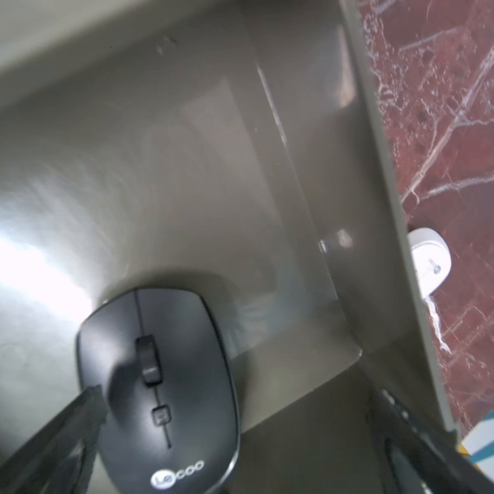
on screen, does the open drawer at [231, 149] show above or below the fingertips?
Above.
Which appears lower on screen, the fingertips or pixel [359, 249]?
The fingertips.
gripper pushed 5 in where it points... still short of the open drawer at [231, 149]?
No.
